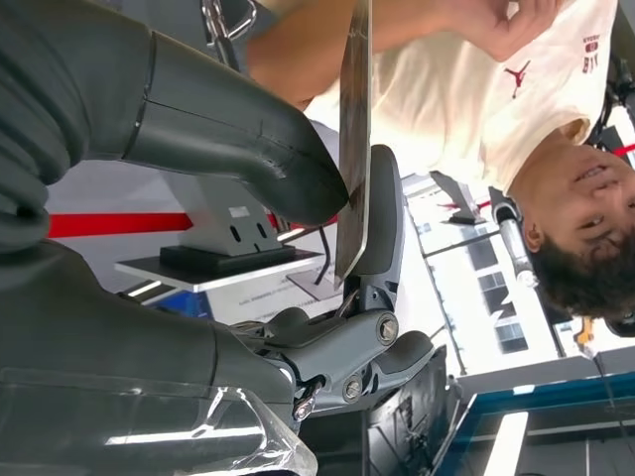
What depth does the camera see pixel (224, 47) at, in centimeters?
Around 157.5 cm

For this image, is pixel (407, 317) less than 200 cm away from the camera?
Nope

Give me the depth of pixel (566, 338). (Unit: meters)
Around 5.035 m

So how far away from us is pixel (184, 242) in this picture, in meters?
Around 1.159 m

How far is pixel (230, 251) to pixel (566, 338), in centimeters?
Around 527.3 cm

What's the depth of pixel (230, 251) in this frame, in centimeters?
Around 107.0 cm

